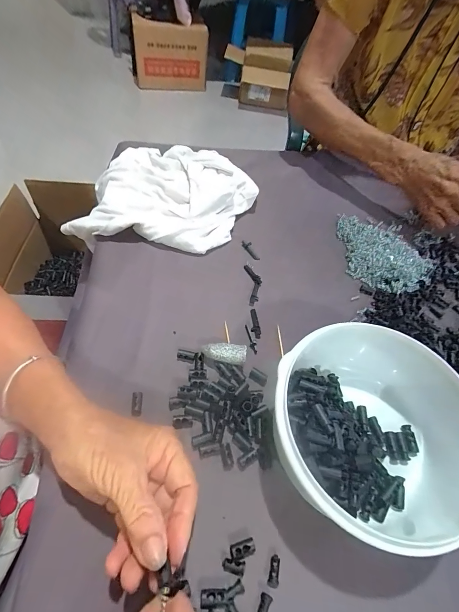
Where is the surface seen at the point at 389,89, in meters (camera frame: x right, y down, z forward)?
(0.260, -0.351, 0.492)

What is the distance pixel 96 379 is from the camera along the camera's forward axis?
29.6 centimetres

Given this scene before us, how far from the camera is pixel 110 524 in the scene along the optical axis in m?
0.228

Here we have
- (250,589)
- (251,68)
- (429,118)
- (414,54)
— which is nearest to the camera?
(250,589)

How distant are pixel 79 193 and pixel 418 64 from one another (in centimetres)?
75.5

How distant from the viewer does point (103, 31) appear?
2.037 metres

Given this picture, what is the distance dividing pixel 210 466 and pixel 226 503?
31mm

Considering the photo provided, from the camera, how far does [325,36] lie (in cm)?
41.8

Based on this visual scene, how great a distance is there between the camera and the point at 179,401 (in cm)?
29.1

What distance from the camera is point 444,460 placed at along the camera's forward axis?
0.936ft

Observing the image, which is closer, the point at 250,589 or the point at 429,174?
the point at 250,589

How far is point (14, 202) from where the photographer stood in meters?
0.753

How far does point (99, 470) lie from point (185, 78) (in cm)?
204.9

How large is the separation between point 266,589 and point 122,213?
42.9 centimetres

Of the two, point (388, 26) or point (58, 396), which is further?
point (388, 26)

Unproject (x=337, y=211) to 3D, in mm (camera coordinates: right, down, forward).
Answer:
(172, -151, 483)

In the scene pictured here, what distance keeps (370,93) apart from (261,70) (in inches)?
54.64

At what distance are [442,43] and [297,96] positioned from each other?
21.1 cm

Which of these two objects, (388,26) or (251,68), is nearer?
(388,26)

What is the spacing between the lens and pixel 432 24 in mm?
421

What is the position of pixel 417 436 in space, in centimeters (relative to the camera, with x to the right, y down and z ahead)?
(17.9, 12.4, 28.8)

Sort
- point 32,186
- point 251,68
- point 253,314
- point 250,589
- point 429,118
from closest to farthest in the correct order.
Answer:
point 250,589 → point 253,314 → point 429,118 → point 32,186 → point 251,68

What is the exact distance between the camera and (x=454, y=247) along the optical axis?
0.449 m
